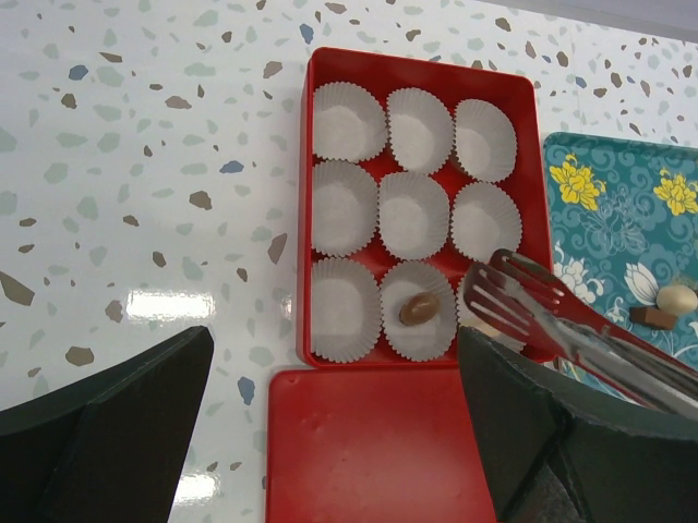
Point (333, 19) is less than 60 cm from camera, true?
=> Yes.
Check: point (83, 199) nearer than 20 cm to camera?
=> No.
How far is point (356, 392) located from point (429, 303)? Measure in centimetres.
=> Somewhere around 9.5 cm.
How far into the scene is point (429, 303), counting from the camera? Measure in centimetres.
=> I'd say 35.2 cm.
